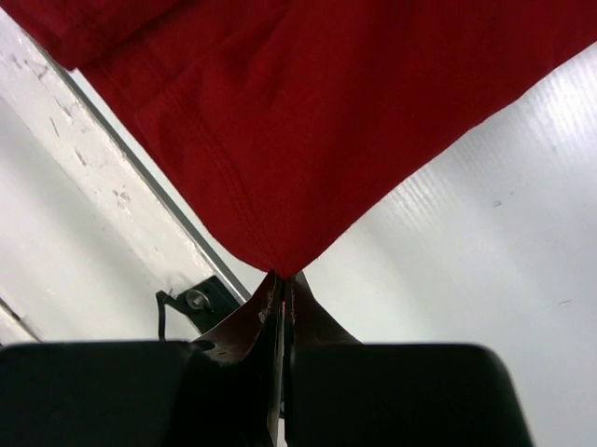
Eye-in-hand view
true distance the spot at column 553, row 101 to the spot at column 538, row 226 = 8.1 centimeters
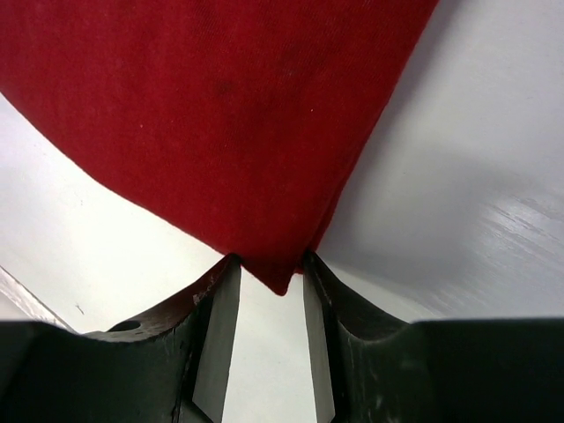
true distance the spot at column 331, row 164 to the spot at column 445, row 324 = 9.2 centimeters
